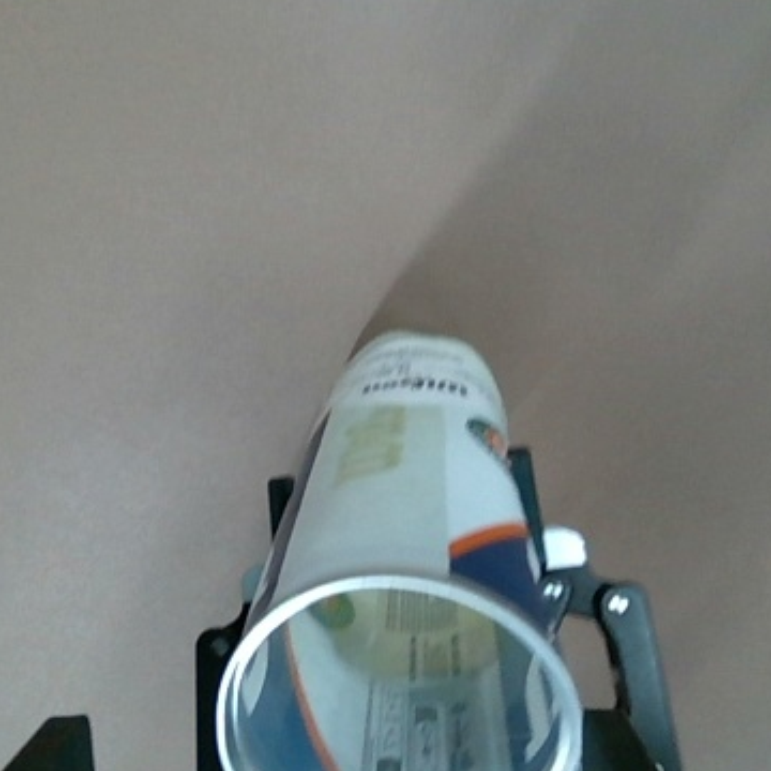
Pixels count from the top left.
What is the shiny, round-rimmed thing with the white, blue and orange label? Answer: It looks like a metal can or canister with a printed label.
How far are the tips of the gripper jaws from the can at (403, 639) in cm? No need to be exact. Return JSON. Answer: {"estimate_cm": 9}
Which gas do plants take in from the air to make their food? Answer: Carbon dioxide
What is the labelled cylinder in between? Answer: The dark gripper's jaws
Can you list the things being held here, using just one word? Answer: Can
